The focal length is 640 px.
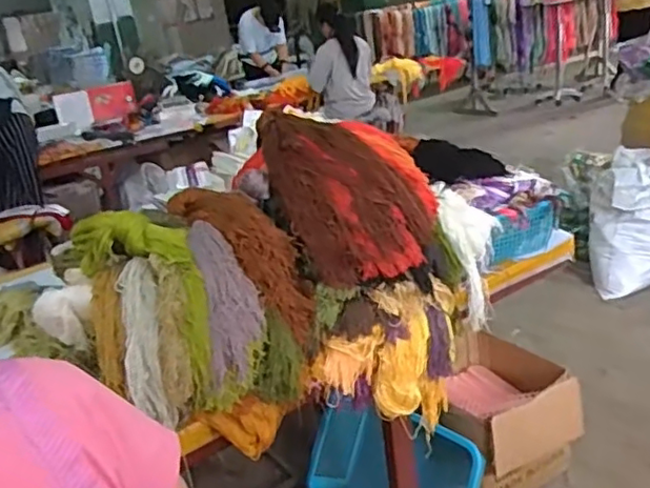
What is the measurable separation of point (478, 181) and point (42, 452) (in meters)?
0.941

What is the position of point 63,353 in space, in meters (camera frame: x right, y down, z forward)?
(-0.445, 0.187, 1.085)

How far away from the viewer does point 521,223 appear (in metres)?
1.211

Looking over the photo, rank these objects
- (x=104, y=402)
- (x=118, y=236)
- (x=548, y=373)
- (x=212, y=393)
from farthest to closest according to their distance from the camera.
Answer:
(x=548, y=373) → (x=118, y=236) → (x=212, y=393) → (x=104, y=402)

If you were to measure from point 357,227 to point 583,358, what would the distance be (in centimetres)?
137.5

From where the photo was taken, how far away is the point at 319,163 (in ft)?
3.398

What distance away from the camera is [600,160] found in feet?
8.425

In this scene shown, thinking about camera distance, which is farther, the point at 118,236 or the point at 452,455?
the point at 452,455

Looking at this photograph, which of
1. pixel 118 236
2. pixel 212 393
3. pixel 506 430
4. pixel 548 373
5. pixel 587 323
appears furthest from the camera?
pixel 587 323

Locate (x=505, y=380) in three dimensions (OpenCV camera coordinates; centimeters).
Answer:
(48.5, 36.6, 171.0)

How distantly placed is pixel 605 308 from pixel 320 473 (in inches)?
51.72

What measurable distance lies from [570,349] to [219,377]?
1574mm

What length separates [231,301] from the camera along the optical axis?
2.862ft

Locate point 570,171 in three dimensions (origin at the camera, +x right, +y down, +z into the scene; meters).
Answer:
(1.028, -0.302, 2.665)

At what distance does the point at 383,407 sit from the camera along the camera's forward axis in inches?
41.78

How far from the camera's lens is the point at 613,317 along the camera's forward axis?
90.19 inches

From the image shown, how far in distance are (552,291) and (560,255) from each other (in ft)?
4.075

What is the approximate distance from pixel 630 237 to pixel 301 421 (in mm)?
1444

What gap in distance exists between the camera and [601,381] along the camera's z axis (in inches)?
76.98

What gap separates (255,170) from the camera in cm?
107.8

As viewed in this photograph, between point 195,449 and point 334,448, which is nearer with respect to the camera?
point 195,449

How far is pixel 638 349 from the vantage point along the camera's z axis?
207.5cm
